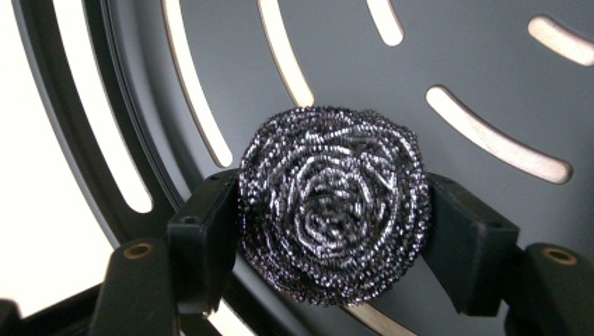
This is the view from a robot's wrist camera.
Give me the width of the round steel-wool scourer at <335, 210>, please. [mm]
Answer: I'd estimate 44 millimeters.
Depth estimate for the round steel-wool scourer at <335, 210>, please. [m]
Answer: It's roughly 0.067 meters from the lens.
